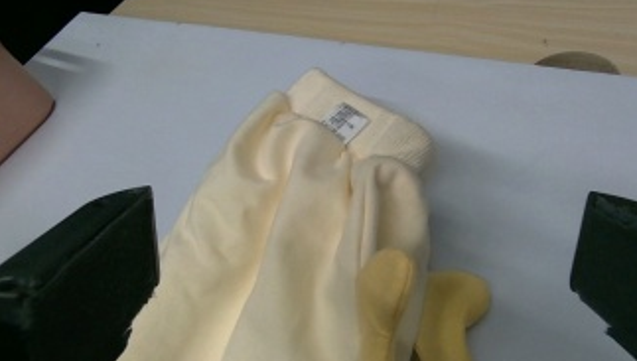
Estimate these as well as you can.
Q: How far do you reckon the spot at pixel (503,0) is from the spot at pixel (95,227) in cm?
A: 32.7
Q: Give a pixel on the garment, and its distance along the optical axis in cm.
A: (298,219), 16.9 centimetres
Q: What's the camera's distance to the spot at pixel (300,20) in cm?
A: 38.9
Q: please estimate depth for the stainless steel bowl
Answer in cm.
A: not found
